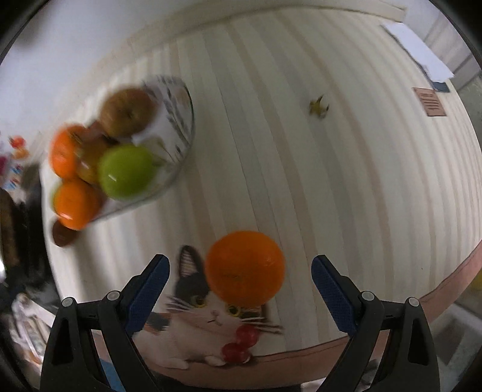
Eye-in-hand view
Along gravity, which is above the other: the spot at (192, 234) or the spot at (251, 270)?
spot at (251, 270)
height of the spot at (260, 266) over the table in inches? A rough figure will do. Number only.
2
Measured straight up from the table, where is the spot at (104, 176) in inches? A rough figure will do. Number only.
2
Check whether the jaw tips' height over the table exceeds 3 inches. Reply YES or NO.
NO.
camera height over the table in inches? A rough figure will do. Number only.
7
